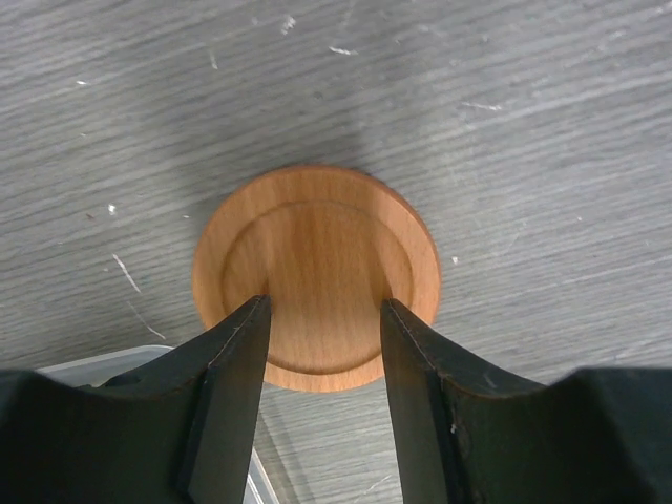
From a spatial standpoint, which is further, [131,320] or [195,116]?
[131,320]

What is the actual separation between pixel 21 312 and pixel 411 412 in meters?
0.16

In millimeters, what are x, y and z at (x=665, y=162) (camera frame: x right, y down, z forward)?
(113, -32, 138)

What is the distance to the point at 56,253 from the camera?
0.496ft

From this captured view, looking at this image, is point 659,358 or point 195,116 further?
point 659,358

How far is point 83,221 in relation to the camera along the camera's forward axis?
0.15 m

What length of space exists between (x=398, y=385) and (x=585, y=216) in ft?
0.31

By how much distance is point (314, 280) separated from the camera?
0.488 ft

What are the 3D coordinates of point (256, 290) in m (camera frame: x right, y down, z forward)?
(-0.027, 0.012, 0.150)

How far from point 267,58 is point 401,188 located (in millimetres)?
60

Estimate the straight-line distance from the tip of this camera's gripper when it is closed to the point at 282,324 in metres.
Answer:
0.02

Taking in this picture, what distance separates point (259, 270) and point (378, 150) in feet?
0.19

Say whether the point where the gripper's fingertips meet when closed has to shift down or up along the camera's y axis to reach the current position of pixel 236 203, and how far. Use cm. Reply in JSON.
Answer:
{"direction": "up", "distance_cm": 3.6}

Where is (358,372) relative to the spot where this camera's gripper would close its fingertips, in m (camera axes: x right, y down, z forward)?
(0.013, 0.027, 0.011)

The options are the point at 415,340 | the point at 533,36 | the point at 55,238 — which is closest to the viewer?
the point at 415,340

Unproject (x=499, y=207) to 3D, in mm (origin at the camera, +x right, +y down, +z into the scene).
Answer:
(59, -17, 144)

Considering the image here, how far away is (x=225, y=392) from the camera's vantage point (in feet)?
0.28

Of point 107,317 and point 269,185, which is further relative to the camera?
point 107,317

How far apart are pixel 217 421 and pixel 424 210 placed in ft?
0.32

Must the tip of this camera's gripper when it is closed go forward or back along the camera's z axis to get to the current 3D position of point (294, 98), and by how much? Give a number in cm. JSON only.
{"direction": "back", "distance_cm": 1.8}

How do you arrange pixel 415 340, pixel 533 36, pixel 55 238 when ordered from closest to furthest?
pixel 415 340 < pixel 533 36 < pixel 55 238

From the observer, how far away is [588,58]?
126 mm

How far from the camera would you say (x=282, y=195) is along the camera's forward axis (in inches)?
5.35

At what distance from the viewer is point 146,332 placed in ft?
0.54

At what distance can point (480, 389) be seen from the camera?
66mm

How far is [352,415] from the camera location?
177 mm
